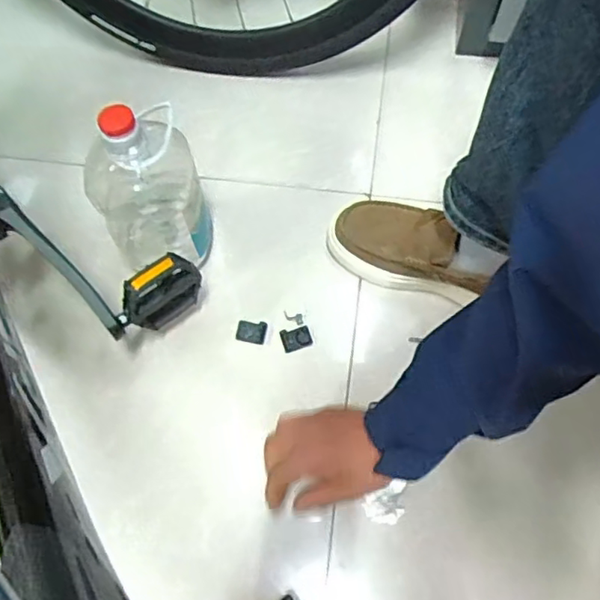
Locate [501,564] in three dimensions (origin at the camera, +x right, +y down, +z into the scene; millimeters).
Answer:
(206, 271, 612)

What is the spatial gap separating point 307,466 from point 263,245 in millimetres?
326

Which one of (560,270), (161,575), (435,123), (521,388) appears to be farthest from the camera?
(435,123)

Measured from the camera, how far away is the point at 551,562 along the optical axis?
23.96 inches

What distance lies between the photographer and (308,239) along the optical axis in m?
0.787

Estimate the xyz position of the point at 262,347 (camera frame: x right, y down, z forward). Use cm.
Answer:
(-4.5, 5.7, 72.3)

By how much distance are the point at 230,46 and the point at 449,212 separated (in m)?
0.438

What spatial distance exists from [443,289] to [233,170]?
1.075ft

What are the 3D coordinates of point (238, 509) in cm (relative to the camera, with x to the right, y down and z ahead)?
(-6.7, 22.7, 64.8)

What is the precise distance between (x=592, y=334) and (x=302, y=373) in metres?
0.375

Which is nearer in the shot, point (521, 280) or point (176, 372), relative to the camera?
point (521, 280)

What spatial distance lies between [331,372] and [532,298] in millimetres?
340

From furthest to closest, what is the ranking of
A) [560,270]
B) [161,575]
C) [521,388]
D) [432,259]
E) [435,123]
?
[435,123] → [432,259] → [161,575] → [521,388] → [560,270]

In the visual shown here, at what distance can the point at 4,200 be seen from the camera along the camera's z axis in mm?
629

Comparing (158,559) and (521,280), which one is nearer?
(521,280)

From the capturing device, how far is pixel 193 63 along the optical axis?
2.890 ft

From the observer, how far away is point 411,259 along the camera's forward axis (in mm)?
685

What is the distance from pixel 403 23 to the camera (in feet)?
2.852

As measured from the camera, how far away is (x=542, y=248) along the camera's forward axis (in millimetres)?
415

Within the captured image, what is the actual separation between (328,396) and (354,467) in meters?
0.189

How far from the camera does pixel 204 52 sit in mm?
863

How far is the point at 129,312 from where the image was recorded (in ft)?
2.115

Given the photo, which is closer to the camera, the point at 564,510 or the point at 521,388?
the point at 521,388
